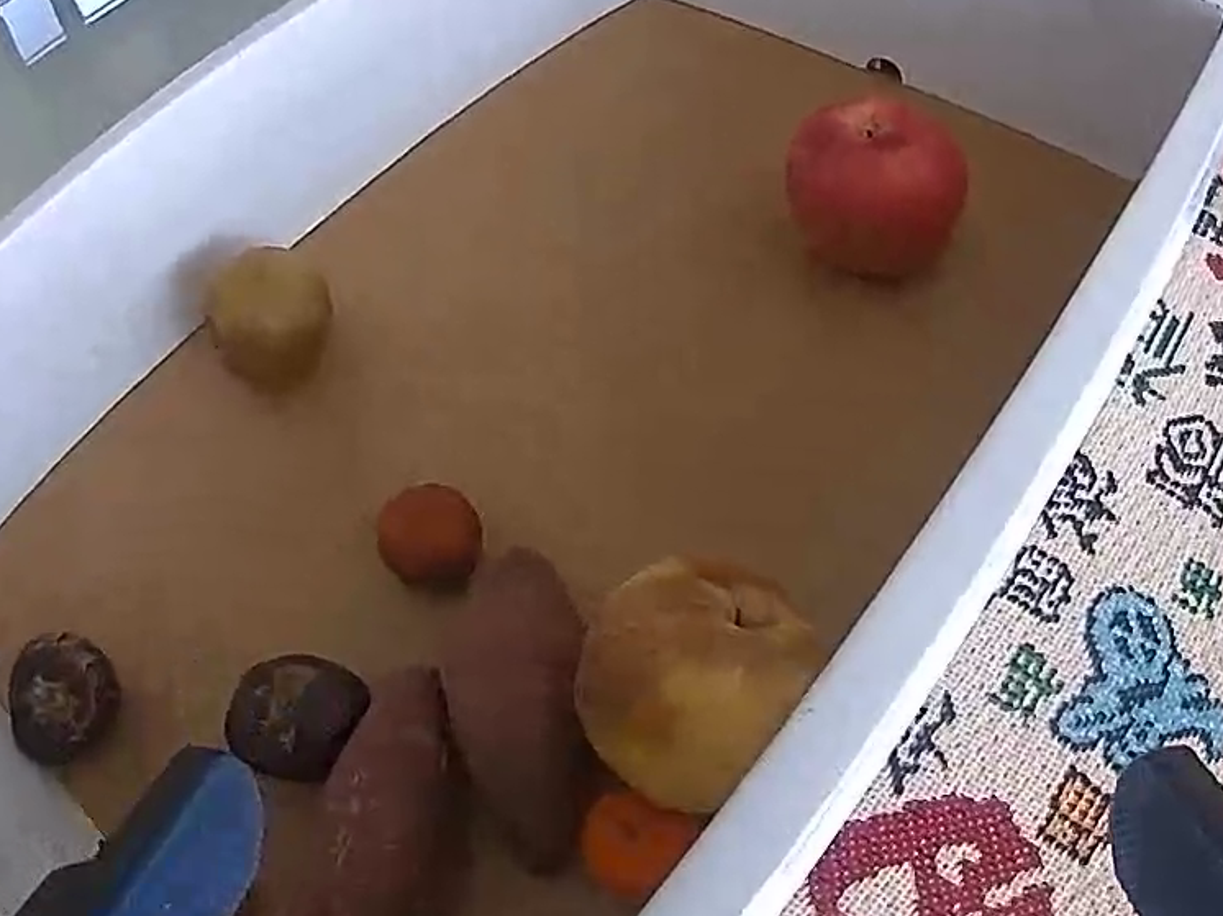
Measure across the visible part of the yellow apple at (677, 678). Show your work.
Physical size ≈ 5.8 cm
Edge pixels: (611, 772), (751, 576)
Apparent size = √((751 − 611)² + (772 − 576)²) = 241 px
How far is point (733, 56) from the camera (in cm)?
45.0
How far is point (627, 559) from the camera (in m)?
0.31
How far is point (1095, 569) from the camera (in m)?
0.30
